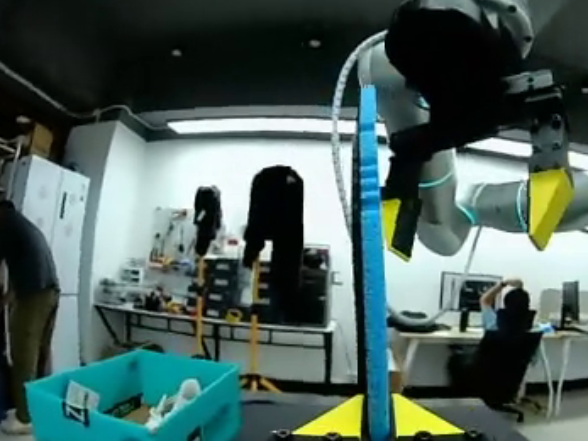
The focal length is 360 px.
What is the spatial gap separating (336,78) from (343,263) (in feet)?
5.734

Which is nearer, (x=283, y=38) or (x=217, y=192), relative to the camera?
(x=217, y=192)

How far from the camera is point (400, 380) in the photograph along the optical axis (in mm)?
2412

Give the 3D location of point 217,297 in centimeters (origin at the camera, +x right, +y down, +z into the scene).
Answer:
(-66.9, 63.5, 297.5)

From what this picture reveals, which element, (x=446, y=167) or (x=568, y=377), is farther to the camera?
(x=568, y=377)

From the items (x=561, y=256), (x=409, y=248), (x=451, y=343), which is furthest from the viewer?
(x=561, y=256)

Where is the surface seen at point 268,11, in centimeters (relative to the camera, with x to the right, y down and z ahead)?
(-33.0, -184.9, 280.5)

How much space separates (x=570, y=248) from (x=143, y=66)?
5058mm

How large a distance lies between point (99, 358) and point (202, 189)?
202.8 centimetres

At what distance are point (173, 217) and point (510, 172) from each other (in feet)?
11.642

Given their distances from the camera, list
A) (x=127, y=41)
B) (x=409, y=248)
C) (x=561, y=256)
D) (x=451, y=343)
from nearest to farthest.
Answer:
(x=409, y=248) → (x=451, y=343) → (x=561, y=256) → (x=127, y=41)

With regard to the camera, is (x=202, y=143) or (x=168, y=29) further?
(x=202, y=143)

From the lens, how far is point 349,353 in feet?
10.224

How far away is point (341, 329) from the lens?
316.6 cm

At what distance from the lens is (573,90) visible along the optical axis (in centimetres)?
267.8

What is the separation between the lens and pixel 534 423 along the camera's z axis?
6.573 ft

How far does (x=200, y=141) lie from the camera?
3832 millimetres

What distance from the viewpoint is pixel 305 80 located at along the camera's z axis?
3.248 meters

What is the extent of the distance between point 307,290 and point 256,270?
0.641 meters

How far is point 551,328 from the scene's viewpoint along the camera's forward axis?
235.6cm

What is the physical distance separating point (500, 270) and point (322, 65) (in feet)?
8.642

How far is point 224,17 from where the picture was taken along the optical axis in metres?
2.928

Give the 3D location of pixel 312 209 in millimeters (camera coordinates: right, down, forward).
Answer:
(176, -104, 3427)
